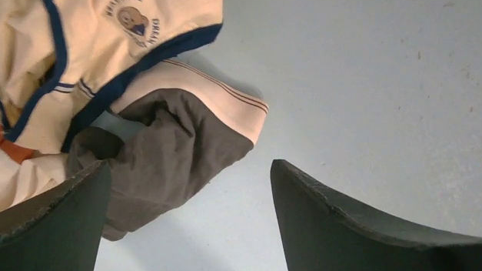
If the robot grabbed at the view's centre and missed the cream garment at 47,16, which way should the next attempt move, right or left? left
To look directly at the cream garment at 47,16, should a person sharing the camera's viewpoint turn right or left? left
